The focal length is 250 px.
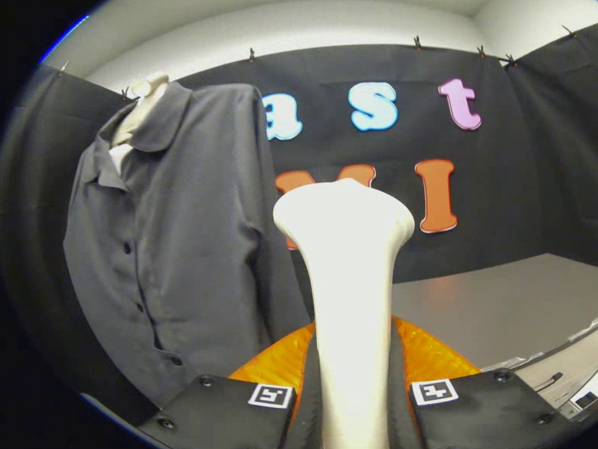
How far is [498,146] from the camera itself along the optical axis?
0.794 meters

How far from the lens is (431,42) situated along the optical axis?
82.9 centimetres

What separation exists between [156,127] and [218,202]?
0.172 meters

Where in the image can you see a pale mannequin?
(143,105)

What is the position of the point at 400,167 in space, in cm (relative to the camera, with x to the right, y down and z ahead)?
(38.6, -25.6, 88.8)

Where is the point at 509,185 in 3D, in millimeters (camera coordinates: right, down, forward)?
(905, -201, 800)

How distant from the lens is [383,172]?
2.958 ft

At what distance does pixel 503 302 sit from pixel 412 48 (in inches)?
50.55

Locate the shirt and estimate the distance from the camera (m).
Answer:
(181, 239), 0.300 m

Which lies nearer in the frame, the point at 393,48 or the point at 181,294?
the point at 181,294

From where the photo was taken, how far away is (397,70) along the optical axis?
2.803ft

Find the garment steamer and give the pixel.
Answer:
[348, 301]

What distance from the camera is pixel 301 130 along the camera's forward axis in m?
0.936

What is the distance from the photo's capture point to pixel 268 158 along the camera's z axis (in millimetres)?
328

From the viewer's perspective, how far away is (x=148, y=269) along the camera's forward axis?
1.004 feet

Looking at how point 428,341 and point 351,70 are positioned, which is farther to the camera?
point 351,70

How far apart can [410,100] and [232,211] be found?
0.963 metres

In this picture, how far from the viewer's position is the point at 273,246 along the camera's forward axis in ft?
1.019

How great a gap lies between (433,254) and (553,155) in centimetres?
81.9
